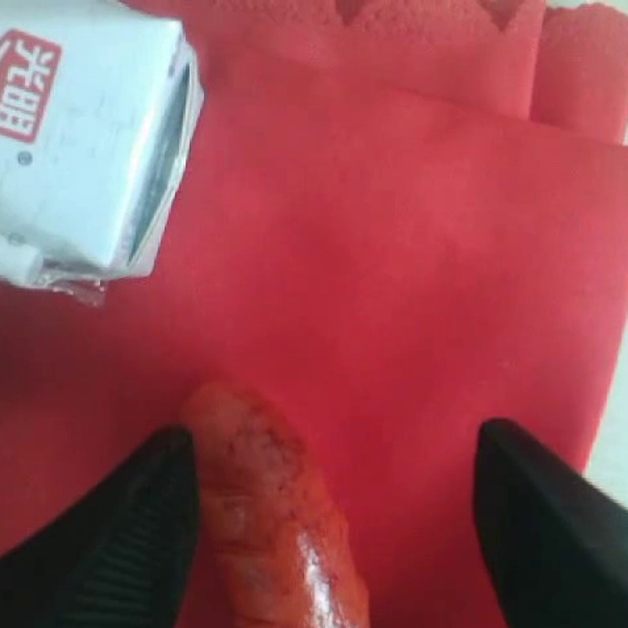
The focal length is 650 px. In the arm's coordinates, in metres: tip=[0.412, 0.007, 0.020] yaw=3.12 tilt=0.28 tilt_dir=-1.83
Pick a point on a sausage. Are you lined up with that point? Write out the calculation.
Sausage: pixel (277, 527)
Spot straight below the gripper: (322, 426)
Gap right in the picture ≈ -0.010 m
Gap up in the picture ≈ -0.015 m
Picture right, in the arm's axes = (cos(yaw), sin(yaw)) = (cos(3.12), sin(3.12)) = (-1.000, 0.022)
Picture up, in the arm's axes = (-sin(yaw), cos(yaw)) = (-0.022, -1.000)
Move = gap right * picture right + gap up * picture up = -0.010 * (-1.000, 0.022) + (-0.015) * (-0.022, -1.000) = (0.010, 0.015) m
Target = tip + move = (0.412, 0.007) + (0.010, 0.015) = (0.422, 0.022) m
Distance to move = sqrt(0.010^2 + 0.015^2) = 0.018 m
Lined up (within 0.02 m)? 0.018 < 0.02, so yes
